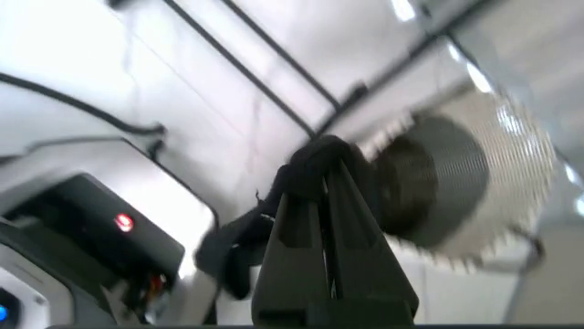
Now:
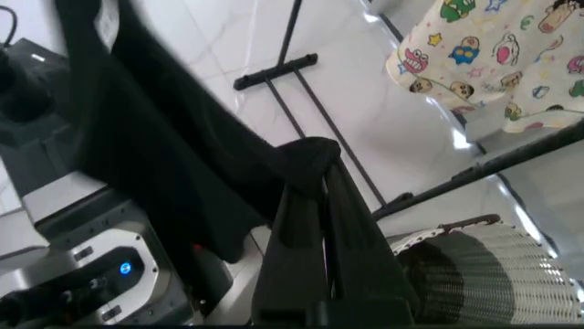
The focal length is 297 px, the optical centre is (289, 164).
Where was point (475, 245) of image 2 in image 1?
[447, 125]
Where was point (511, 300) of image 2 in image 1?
[485, 171]
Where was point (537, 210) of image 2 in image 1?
[490, 65]
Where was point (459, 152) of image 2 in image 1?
[405, 23]
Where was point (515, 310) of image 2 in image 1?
[489, 179]
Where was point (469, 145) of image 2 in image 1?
[415, 12]
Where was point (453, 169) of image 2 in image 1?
[401, 45]
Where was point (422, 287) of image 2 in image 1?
[394, 180]
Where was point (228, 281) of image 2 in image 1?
[179, 254]
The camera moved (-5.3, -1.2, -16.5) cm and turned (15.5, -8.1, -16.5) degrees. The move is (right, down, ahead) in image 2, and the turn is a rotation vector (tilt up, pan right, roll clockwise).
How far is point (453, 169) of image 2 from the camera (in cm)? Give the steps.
Same point in image 1: (401, 45)
Lens distortion: small
With the camera's turn undone = (401, 45) rotated by (-15.5, 8.1, 16.5) degrees = (463, 167)
Shift in x = 463 - 453 = 10 px
Pixels from centre = 463 - 289 = 174 px
Depth = (focal length · move right - pixels from centre · move ahead) / shift = (297 · (-5.3) - 174 · (-16.5)) / 10 = (-1574.1 - (-2871)) / 10 = 1296.9 / 10 = 129.7 cm
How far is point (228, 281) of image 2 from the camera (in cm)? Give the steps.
Same point in image 1: (179, 254)
Lens distortion: small
With the camera's turn undone = (179, 254) rotated by (-15.5, 8.1, 16.5) degrees = (181, 310)
Shift in x = 181 - 228 = -47 px
Pixels from centre = 181 - 289 = -108 px
Depth = (focal length · move right - pixels from centre · move ahead) / shift = (297 · (-5.3) - (-108) · (-16.5)) / (-47) = (-1574.1 - 1782) / (-47) = -3356.1 / (-47) = 71.4 cm
